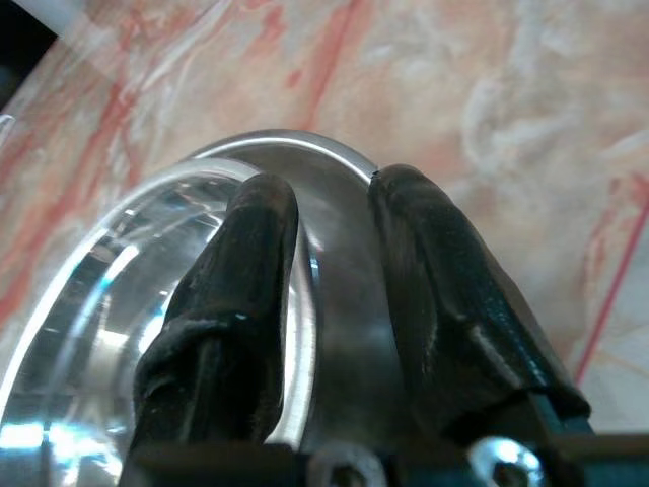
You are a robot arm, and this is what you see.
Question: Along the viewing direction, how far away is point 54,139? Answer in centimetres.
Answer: 46 centimetres from the camera.

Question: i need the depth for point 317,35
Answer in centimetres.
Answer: Somewhere near 24 centimetres.

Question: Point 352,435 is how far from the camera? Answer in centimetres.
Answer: Point 352,435 sits about 11 centimetres away.

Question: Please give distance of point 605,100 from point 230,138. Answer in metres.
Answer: Estimated: 0.13 metres.

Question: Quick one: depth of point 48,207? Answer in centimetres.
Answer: Looks like 36 centimetres.

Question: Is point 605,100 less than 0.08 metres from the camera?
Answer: no

